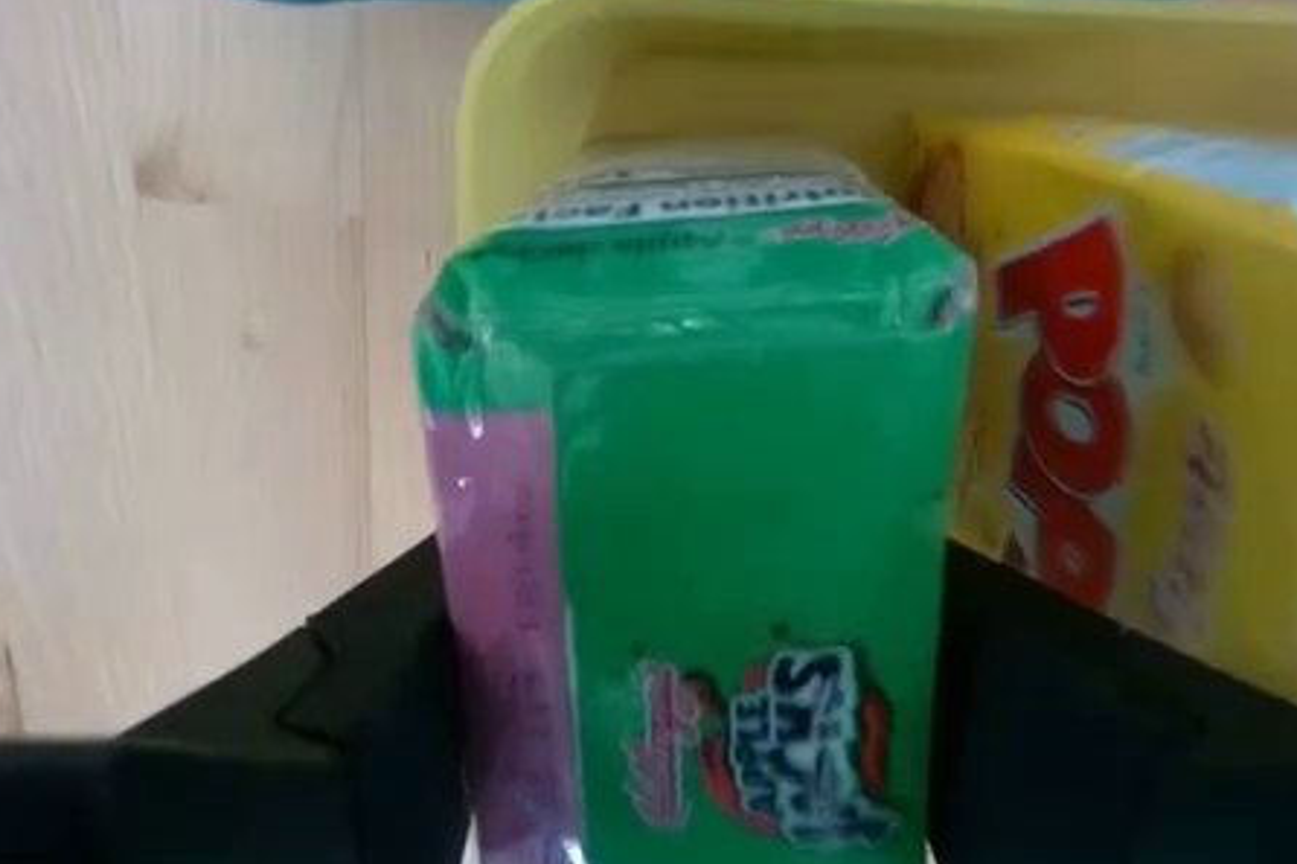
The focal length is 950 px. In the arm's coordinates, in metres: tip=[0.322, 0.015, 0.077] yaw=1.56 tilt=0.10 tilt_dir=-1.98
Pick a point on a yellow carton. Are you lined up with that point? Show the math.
Yellow carton: pixel (1246, 368)
Spot straight below the gripper: (690, 551)
Offset right in the image: about 0.041 m
Offset up in the image: about 0.031 m
Image right, in the arm's axes = (cos(yaw), sin(yaw)) = (cos(1.56), sin(1.56)) = (0.011, 1.000)
Image up, in the arm's axes = (-sin(yaw), cos(yaw)) = (-1.000, 0.011)
Move = offset right * image right + offset up * image up = 0.041 * (0.011, 1.000) + 0.031 * (-1.000, 0.011) = (-0.031, 0.041) m
Goal = tip + move = (0.322, 0.015) + (-0.031, 0.041) = (0.291, 0.056) m
Length of the move = sqrt((-0.031)^2 + 0.041^2) = 0.051 m
Lined up (within 0.02 m)? 0.051 >= 0.02, so no
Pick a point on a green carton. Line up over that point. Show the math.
Green carton: pixel (693, 542)
Spot straight below the gripper: (690, 551)
Offset right in the image: about 0.000 m
Offset up in the image: about 0.018 m
Image right, in the arm's axes = (cos(yaw), sin(yaw)) = (cos(1.56), sin(1.56)) = (0.011, 1.000)
Image up, in the arm's axes = (-sin(yaw), cos(yaw)) = (-1.000, 0.011)
Move = offset right * image right + offset up * image up = 0.000 * (0.011, 1.000) + 0.018 * (-1.000, 0.011) = (-0.018, 0.000) m
Goal = tip + move = (0.322, 0.015) + (-0.018, 0.000) = (0.304, 0.015) m
Length of the move = sqrt((-0.018)^2 + 0.000^2) = 0.018 m
Lined up to begin with (within 0.02 m)? 0.018 < 0.02, so yes
